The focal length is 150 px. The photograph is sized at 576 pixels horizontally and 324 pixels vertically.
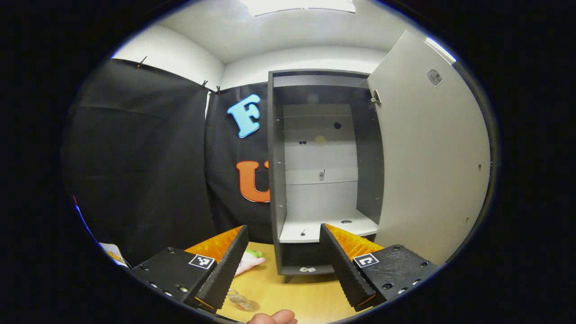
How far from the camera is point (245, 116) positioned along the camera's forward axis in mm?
858

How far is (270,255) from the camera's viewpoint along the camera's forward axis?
64.5cm

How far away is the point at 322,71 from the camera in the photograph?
342 millimetres

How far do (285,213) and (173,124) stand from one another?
843 mm

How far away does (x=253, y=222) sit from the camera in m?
0.797

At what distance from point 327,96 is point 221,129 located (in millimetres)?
706

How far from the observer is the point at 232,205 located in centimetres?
82.2

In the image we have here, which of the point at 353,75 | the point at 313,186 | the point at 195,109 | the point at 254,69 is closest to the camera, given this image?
the point at 353,75

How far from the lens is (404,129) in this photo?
228 mm

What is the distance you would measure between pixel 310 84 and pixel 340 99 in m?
0.203

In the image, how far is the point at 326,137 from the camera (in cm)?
59.0

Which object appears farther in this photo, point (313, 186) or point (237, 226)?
point (237, 226)

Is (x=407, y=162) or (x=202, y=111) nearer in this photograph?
(x=407, y=162)

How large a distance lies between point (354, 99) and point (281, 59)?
3.654ft

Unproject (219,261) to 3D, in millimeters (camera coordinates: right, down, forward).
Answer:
(-47, 78, 70)

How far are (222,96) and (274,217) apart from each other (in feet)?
3.334

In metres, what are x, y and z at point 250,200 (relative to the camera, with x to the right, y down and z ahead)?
(-0.215, 0.249, 0.806)

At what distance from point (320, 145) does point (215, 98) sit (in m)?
0.880

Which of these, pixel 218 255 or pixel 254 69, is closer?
pixel 218 255

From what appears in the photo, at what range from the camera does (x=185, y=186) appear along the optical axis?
70.7cm

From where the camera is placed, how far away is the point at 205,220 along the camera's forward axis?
31.44 inches

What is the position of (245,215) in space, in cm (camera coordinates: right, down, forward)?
(-25.7, 36.3, 80.7)

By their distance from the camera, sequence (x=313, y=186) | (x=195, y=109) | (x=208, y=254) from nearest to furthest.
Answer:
(x=208, y=254)
(x=313, y=186)
(x=195, y=109)
